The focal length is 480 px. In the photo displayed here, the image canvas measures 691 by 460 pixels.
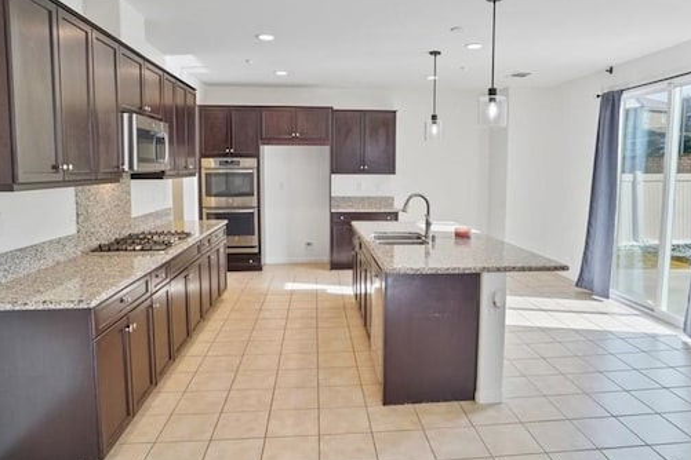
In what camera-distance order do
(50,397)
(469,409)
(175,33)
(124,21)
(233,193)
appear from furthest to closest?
(233,193) → (175,33) → (124,21) → (469,409) → (50,397)

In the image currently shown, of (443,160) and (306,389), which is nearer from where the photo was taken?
(306,389)

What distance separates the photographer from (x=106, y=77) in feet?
9.71

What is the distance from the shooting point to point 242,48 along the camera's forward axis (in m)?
4.74

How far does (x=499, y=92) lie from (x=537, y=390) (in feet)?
16.1

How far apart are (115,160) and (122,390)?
4.56 feet

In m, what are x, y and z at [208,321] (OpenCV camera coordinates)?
(-1.28, 0.86, 4.62)

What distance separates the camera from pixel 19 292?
2353 mm

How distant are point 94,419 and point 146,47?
3.03 metres

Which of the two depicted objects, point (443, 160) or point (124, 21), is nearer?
point (124, 21)

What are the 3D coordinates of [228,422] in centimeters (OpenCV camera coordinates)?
(-67, 111, 287)

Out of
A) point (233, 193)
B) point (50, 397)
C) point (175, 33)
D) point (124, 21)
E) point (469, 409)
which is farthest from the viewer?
point (233, 193)

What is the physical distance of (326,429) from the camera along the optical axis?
276cm

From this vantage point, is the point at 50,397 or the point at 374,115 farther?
the point at 374,115

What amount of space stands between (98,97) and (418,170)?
16.7ft

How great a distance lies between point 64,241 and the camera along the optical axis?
123 inches

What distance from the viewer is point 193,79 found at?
631 centimetres

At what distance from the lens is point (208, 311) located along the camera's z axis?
4.67 metres

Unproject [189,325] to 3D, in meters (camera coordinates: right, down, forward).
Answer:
(-1.24, 0.76, 3.93)

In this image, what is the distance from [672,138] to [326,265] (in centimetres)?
462

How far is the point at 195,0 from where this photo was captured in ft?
11.2

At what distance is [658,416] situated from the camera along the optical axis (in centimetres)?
282

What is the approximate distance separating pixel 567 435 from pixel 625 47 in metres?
3.65
